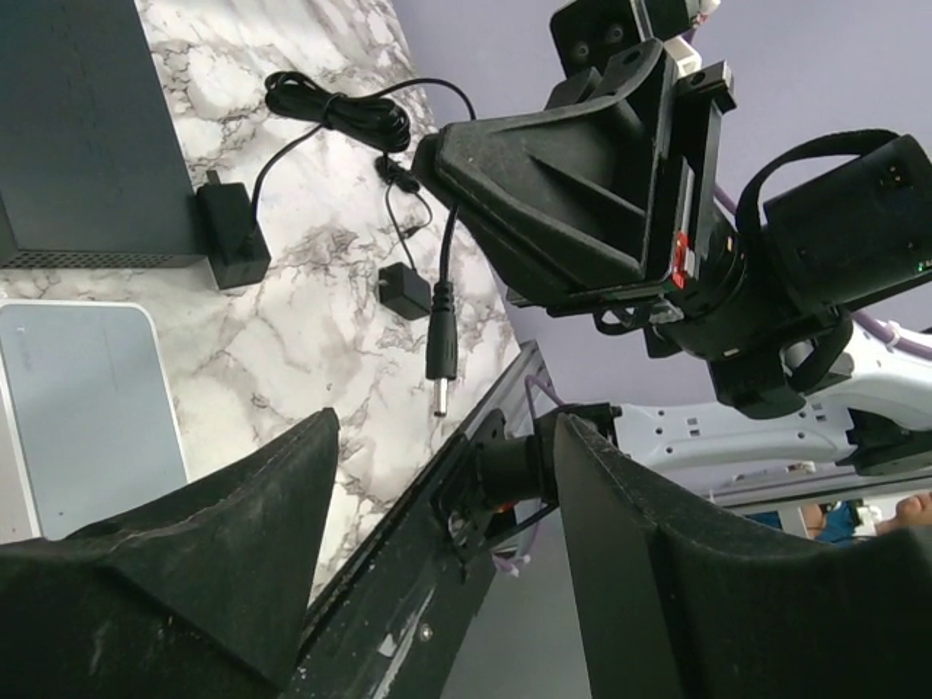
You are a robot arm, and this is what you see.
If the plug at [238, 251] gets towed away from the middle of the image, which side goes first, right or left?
Left
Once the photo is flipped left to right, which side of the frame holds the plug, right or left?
Right
